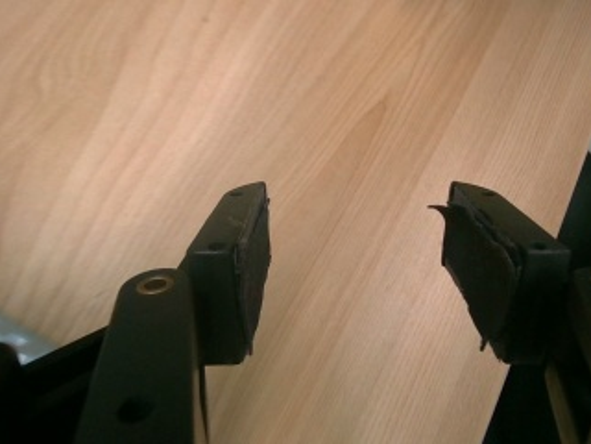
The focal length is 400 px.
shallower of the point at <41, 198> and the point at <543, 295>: the point at <543, 295>
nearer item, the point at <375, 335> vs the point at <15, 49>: the point at <375, 335>
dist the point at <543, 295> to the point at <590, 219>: 19.9 cm
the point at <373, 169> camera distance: 21.2 cm
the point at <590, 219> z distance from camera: 22.3 cm
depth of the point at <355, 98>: 22.3 cm
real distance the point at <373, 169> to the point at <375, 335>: 8.6 cm
